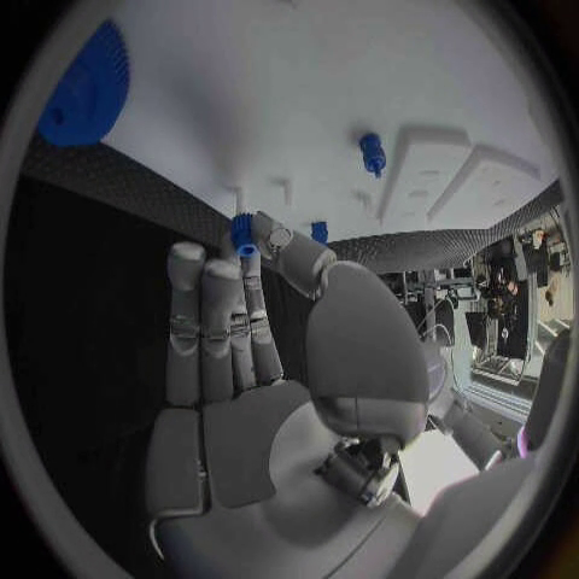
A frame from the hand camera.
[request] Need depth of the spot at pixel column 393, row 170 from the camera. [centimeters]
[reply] 9.4 cm
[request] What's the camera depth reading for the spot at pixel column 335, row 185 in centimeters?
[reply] 12.4 cm
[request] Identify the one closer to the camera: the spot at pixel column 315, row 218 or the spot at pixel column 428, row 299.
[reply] The spot at pixel column 315, row 218
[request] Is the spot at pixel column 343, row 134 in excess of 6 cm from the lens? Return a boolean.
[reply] True
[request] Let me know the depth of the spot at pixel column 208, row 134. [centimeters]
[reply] 7.3 cm
